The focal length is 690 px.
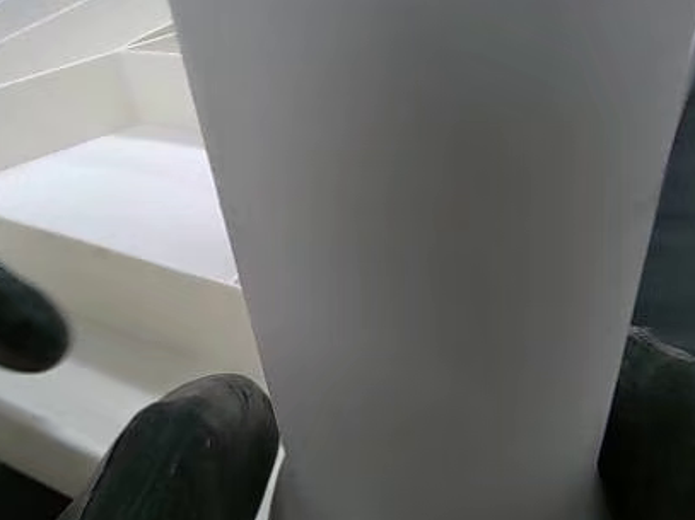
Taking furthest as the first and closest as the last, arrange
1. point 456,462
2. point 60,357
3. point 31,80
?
point 31,80
point 60,357
point 456,462

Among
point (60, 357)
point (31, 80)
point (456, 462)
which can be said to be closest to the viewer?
point (456, 462)

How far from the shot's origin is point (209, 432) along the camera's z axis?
74 mm

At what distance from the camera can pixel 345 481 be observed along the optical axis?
7.2cm

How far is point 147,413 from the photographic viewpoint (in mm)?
76

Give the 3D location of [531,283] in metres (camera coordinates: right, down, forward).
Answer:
(0.015, 0.002, 0.058)

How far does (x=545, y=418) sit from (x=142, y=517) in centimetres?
3.8

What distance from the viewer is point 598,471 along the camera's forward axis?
82mm

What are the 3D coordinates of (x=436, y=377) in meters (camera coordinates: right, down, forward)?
(0.008, 0.010, 0.062)

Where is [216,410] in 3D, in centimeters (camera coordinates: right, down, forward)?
(-1.5, 1.7, 7.8)

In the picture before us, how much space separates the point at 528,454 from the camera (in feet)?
0.219

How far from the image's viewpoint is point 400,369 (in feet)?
0.204

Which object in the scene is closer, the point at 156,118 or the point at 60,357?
the point at 60,357

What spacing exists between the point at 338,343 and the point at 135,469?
0.077ft

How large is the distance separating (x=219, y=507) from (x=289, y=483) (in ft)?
0.047

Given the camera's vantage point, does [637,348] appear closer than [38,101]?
Yes

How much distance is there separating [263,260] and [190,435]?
0.021 meters

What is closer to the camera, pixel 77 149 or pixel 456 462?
pixel 456 462

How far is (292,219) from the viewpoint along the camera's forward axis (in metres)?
0.061

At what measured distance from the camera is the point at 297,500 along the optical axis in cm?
8.2

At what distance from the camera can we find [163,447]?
69 mm

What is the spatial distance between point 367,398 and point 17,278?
0.312 ft
